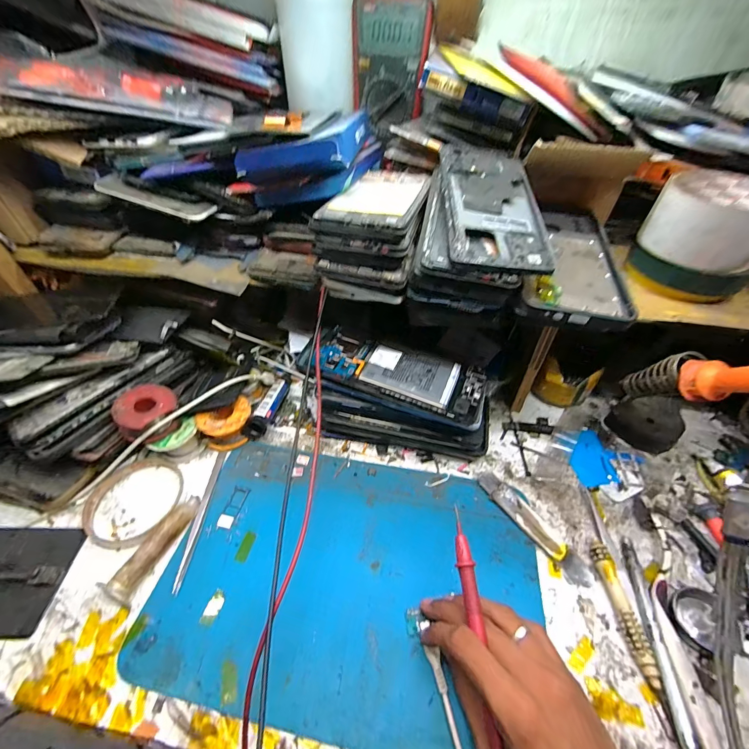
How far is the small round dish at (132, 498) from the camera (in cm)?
33.4
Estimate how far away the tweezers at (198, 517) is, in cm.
32.6
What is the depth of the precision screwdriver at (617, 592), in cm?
28.9
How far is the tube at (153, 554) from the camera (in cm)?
30.1
